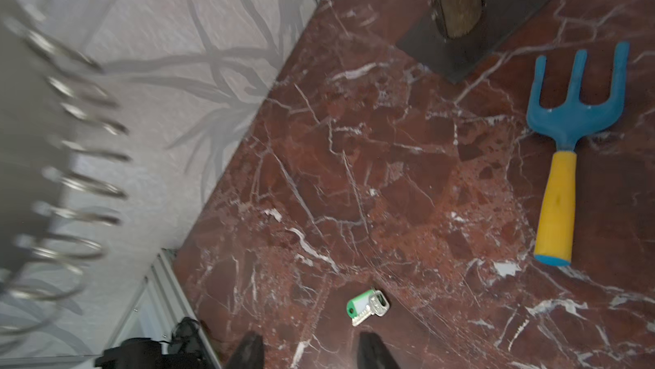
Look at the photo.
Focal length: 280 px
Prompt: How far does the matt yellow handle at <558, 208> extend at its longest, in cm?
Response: 10.4 cm

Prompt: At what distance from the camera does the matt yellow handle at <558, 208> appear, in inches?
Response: 10.0 in

